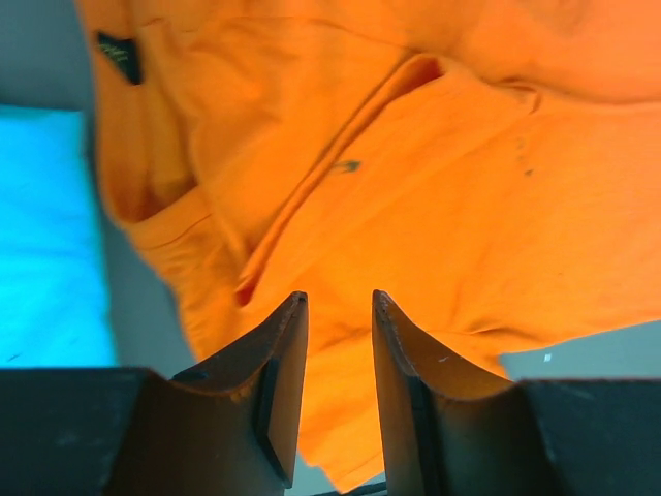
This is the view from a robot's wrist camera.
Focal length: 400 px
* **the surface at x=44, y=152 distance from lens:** 6.8 inches
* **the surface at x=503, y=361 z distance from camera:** 12.6 inches
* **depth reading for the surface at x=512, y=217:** 10.1 inches
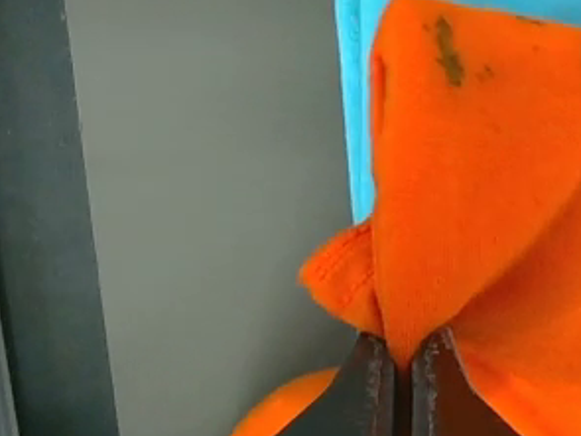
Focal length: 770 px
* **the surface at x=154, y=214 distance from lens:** 9.1 inches
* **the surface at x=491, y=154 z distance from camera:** 6.4 inches
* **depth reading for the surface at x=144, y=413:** 9.6 inches
